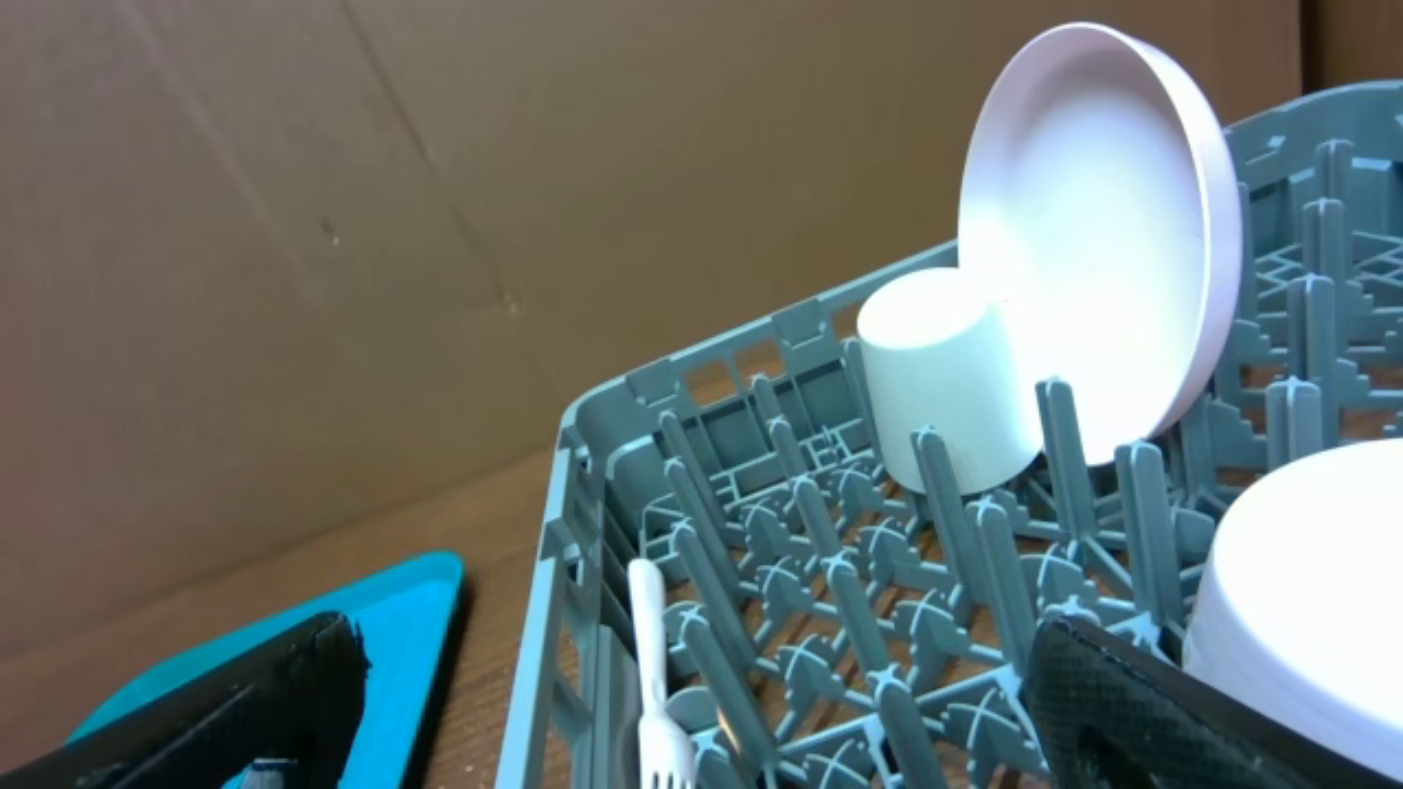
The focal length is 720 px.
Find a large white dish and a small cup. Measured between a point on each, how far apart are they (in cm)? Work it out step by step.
Large white dish: at (1099, 193), depth ~ 30.2 cm
Small cup: at (948, 384), depth ~ 29.5 cm
Gap across the image ~ 10.6 cm
Depth gap = 30.2 - 29.5 = 0.7 cm
Total distance = sqrt(gap across the image**2 + depth gap**2) = sqrt(10.6**2 + 0.7**2) = 10.6 cm
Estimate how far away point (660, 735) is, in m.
0.27
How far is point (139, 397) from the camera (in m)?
0.61
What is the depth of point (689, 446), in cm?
42.2
